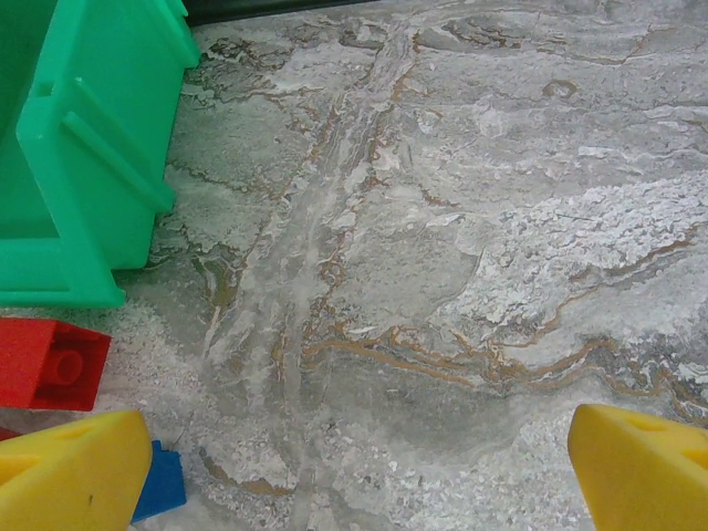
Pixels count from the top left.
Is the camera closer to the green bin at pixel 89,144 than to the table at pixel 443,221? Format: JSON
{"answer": true}

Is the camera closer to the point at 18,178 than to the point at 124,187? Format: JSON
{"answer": false}

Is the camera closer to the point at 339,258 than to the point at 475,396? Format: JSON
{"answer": false}

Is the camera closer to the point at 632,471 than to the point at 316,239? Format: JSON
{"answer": true}

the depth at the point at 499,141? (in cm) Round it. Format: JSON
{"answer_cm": 19}

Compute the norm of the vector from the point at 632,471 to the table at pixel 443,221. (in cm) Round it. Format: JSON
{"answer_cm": 12}

